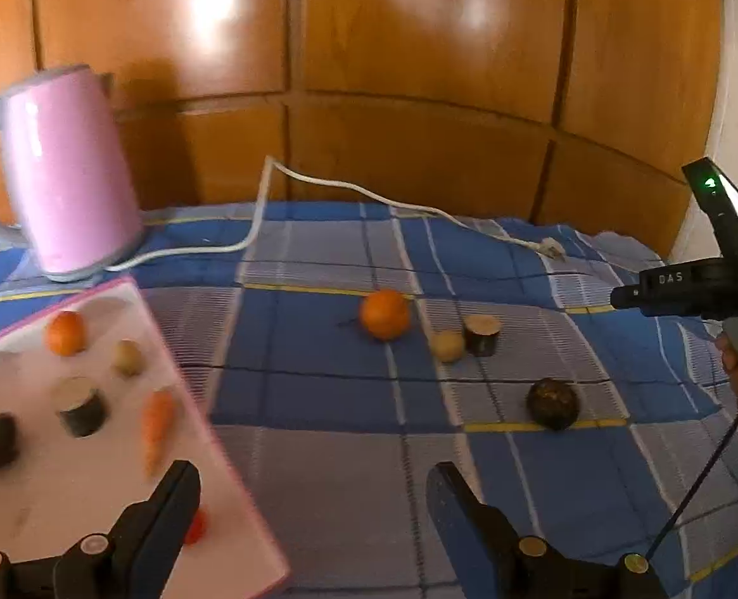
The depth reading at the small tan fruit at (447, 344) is 0.304m.
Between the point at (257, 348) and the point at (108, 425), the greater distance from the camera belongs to the point at (257, 348).
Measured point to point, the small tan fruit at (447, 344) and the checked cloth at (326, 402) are 0.108m apart.
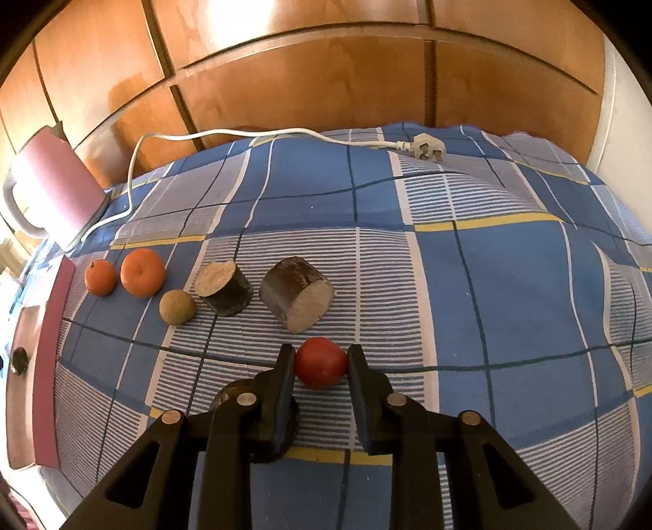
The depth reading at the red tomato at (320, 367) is 0.111m.
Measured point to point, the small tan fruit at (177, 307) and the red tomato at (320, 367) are 0.107m apart.
